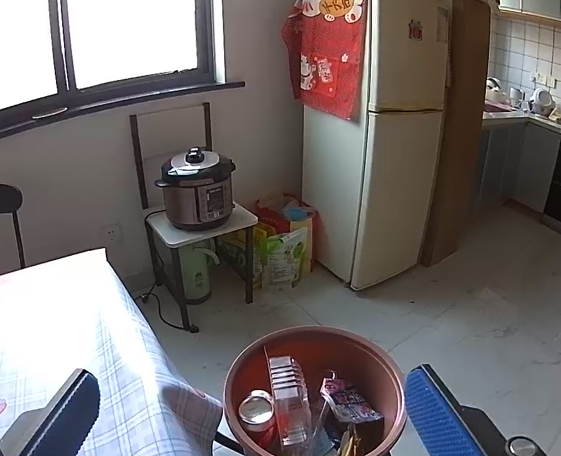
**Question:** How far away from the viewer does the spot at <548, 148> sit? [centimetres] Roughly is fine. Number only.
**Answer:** 240

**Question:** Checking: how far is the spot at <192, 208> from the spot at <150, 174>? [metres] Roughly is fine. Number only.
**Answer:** 0.38

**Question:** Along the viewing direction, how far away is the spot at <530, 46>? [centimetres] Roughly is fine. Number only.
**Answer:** 264

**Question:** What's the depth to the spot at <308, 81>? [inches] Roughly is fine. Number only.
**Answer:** 65

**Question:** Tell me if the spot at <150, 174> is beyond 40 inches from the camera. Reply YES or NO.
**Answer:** YES

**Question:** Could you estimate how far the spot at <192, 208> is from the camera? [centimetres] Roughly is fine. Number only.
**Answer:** 139

